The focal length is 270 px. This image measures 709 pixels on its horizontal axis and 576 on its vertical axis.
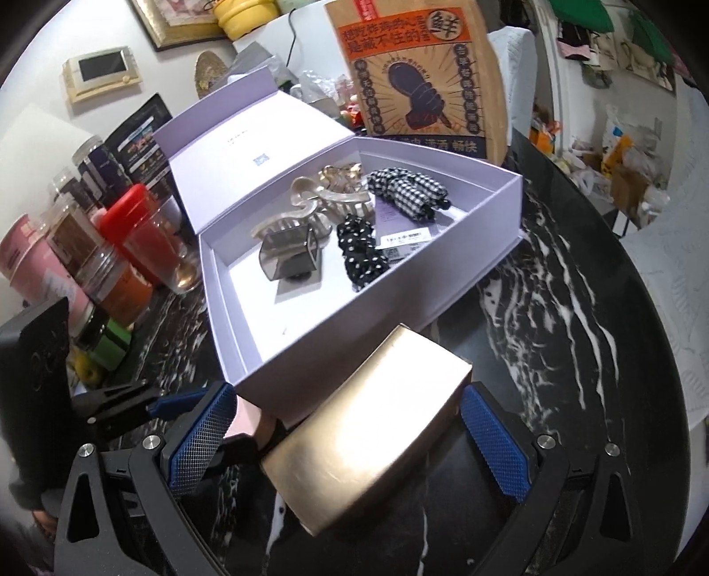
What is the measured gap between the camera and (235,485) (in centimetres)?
14.0

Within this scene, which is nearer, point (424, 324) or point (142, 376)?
point (424, 324)

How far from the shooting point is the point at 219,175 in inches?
11.53

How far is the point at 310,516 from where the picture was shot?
0.088 meters

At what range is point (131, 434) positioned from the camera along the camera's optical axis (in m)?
0.196

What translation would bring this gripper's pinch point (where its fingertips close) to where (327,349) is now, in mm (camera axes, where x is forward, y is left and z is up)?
(6, 12, 13)

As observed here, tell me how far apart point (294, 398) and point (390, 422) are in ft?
0.200

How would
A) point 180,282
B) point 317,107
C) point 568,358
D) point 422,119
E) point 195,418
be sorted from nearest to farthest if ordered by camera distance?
point 195,418, point 568,358, point 422,119, point 180,282, point 317,107

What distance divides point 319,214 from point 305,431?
7.66 inches

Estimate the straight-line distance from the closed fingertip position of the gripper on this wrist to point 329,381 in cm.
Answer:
2.6

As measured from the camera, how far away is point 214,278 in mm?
220

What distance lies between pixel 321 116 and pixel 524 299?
334 millimetres

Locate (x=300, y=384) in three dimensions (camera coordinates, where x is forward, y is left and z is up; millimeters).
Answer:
(140, 26, -44)

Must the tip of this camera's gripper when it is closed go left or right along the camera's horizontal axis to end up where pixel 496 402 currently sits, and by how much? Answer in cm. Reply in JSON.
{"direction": "right", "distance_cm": 5.6}

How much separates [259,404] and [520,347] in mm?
153

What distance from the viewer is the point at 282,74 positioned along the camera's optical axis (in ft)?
1.490

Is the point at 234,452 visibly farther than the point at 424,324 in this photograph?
No

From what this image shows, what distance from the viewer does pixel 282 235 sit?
0.234 metres

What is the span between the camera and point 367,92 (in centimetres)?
24.3

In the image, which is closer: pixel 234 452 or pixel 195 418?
pixel 195 418

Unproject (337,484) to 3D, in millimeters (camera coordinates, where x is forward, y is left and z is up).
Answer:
(95, 5, -75)

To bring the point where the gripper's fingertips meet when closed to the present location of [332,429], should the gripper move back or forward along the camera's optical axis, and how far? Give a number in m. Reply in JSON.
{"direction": "back", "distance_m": 0.019}

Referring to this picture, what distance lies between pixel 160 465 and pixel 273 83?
1.708ft

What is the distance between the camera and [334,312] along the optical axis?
12.5 centimetres

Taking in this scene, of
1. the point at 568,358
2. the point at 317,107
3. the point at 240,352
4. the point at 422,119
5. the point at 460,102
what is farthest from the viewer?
the point at 317,107

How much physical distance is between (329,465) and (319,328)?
2.45 inches

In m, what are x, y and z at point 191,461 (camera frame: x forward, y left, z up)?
(0.067, 0.051, -0.051)
